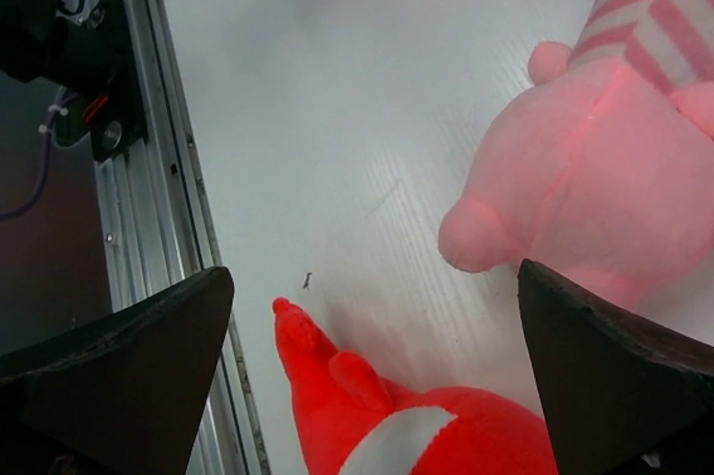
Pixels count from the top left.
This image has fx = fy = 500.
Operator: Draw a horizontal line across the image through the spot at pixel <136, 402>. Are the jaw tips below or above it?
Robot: above
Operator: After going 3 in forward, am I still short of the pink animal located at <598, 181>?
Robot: nope
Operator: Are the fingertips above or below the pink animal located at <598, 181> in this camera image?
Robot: below
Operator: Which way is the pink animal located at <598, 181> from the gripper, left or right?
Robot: right
